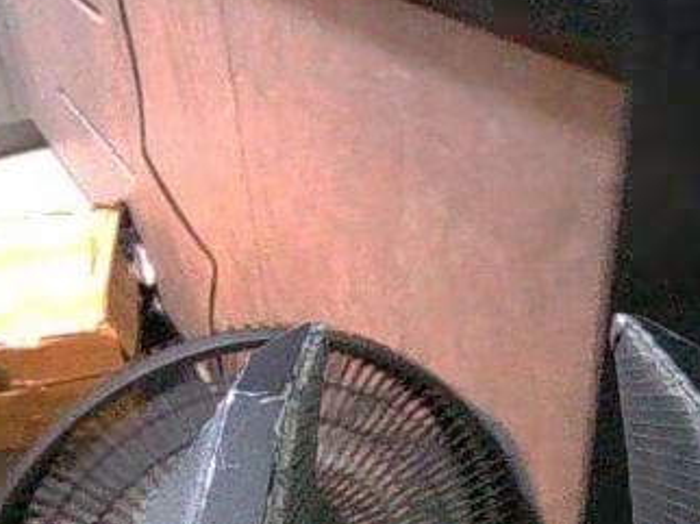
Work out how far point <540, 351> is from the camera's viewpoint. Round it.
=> 48 cm
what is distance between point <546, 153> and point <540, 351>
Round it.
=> 12 cm
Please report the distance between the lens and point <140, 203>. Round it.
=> 116 cm
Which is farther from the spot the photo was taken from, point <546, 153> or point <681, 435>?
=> Point <546, 153>
